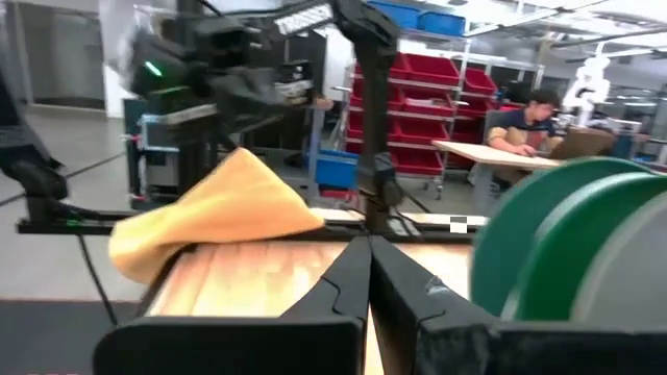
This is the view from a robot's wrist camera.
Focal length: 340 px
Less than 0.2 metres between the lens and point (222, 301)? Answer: No.
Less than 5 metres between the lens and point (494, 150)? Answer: Yes.
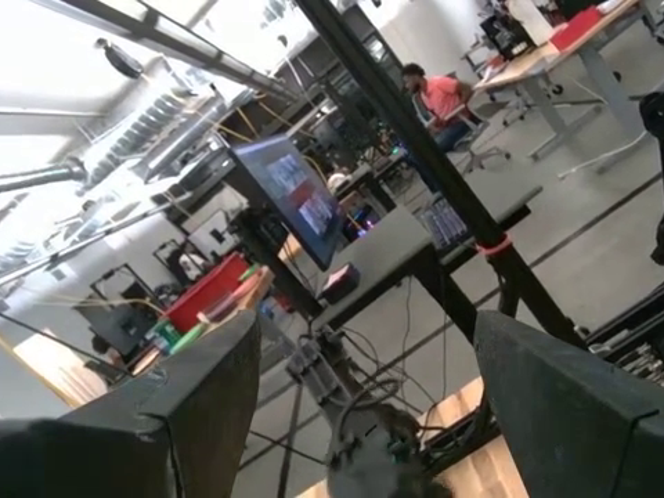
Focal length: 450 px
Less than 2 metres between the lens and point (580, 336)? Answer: Yes.
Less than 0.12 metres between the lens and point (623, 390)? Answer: Yes.
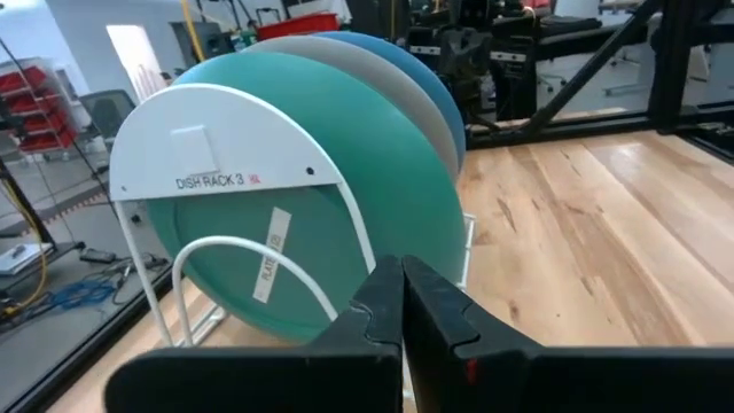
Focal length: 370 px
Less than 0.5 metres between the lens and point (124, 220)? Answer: Yes.
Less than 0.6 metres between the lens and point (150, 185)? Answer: Yes.
